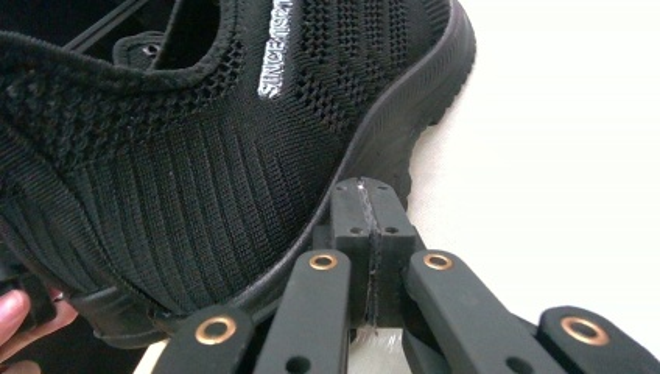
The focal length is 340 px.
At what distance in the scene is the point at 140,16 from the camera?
4.157 ft

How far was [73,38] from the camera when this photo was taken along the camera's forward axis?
1.109m
